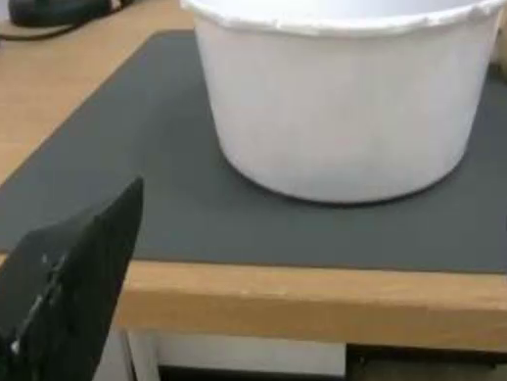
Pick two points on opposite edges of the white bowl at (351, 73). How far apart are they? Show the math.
True span ≈ 18.0 cm
Edges: (205, 73), (484, 73)
Span in the image = 484 − 205 = 279 px
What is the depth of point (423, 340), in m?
0.268
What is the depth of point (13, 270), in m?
0.087
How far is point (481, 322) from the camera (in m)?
0.258
